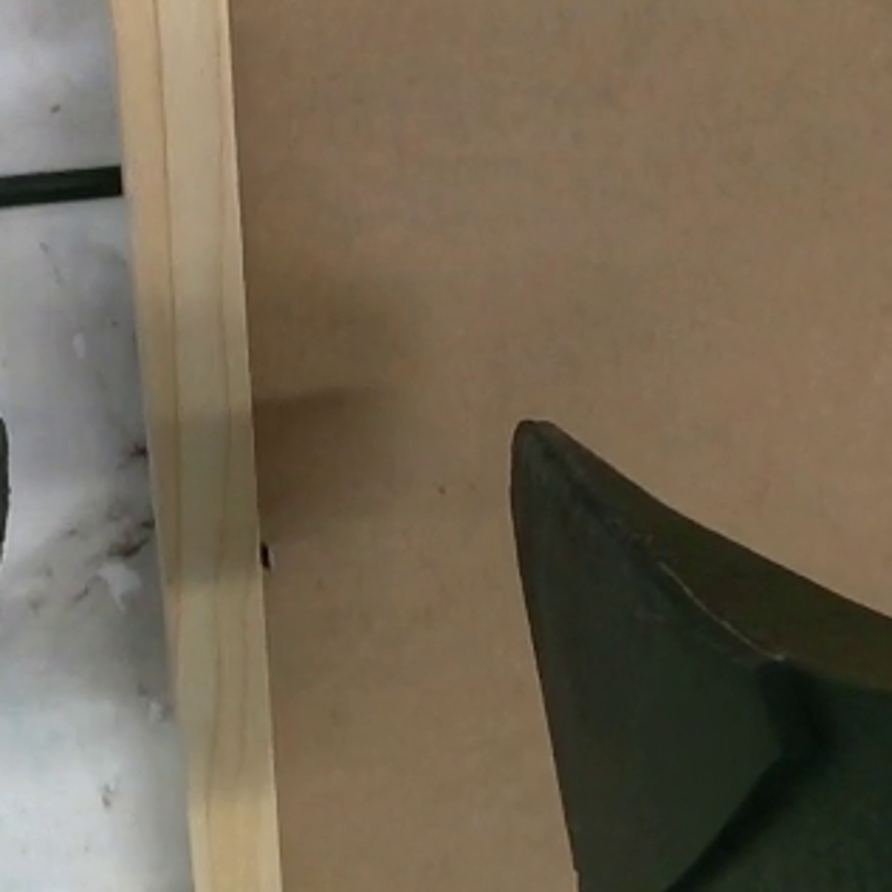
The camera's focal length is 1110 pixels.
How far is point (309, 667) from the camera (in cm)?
18.9
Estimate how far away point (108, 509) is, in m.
0.194
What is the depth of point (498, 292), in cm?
17.5
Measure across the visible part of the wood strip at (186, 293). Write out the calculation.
Actual span ≈ 1.5 cm
Edges: (137, 296), (241, 290)
Apparent span = √((241 - 137)² + (296 - 290)²) = 104 px
